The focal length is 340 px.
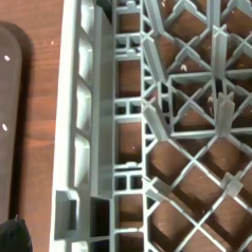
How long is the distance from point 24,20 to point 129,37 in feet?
0.405

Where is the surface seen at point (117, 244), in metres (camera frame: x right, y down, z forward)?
(-0.006, 0.097, 0.287)

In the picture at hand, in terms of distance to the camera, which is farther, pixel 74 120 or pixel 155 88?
pixel 155 88

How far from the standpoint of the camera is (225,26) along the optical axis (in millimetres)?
326

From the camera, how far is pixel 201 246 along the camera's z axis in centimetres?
28.3

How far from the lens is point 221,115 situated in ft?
0.823

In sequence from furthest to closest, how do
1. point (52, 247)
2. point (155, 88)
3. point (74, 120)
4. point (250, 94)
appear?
point (155, 88) > point (250, 94) > point (74, 120) > point (52, 247)

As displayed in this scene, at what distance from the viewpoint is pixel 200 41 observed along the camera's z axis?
32.2 centimetres

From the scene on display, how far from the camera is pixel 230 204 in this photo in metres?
0.285

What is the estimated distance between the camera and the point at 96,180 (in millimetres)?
269

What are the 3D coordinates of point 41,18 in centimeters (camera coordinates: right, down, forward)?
(-8.6, -11.4, 38.3)

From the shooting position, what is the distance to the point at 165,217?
0.969 feet

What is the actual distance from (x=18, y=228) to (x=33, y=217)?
0.239m

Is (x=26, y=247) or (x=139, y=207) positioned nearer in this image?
(x=26, y=247)

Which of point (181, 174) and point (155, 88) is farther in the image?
point (155, 88)

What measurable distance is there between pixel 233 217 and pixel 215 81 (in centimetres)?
12.1

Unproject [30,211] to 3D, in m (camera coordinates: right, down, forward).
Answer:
(-0.082, 0.075, 0.326)

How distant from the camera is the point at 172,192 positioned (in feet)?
0.984

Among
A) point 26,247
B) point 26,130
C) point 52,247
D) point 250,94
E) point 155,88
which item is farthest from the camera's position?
point 26,130

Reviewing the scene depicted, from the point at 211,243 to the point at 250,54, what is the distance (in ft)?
0.562

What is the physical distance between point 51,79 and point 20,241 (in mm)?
275

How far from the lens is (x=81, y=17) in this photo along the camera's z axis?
0.264 meters

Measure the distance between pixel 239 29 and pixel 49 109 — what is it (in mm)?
201
